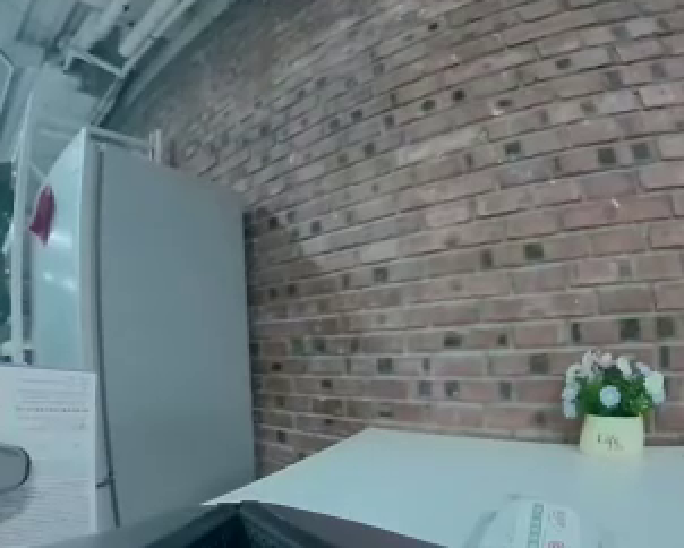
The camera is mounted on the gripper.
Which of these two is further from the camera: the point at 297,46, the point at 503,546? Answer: The point at 297,46.
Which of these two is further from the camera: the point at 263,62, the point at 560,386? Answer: The point at 263,62.
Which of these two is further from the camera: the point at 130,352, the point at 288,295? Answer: The point at 288,295.
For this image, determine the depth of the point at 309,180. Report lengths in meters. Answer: 1.037 metres.
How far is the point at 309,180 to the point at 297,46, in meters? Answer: 0.514 metres.
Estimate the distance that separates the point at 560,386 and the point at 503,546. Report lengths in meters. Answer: 0.513 metres.
